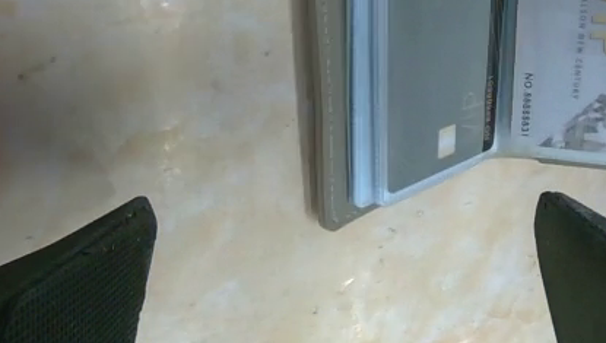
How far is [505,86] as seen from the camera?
220 millimetres

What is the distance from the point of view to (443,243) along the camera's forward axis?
25.1 cm

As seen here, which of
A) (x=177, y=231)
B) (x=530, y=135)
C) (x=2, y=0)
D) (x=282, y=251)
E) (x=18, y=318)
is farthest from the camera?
(x=530, y=135)

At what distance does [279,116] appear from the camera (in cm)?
18.5

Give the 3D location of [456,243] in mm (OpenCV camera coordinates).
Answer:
(63, 29, 257)

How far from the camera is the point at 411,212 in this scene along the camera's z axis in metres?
0.233

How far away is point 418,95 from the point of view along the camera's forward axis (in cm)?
19.8

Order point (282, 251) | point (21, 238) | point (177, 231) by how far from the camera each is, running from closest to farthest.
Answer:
point (21, 238) < point (177, 231) < point (282, 251)

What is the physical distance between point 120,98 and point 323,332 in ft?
0.379

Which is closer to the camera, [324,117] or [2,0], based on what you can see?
[2,0]

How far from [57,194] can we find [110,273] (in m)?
0.043

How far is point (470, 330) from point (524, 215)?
5.7 cm

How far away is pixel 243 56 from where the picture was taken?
0.560ft

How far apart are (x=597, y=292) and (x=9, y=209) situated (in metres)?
0.127

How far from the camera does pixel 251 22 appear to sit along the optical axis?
16.9 cm

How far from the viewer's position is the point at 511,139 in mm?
228

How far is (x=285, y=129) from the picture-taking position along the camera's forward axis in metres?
0.187

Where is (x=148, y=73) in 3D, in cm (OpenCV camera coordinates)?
(-3.8, -2.4, 15.8)

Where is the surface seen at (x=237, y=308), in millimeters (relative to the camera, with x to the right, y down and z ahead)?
(-20, 42, 201)

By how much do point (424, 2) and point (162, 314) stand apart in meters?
0.119

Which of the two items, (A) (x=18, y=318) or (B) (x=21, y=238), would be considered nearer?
(A) (x=18, y=318)

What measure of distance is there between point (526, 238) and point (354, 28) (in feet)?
0.522

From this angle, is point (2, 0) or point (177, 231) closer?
point (2, 0)
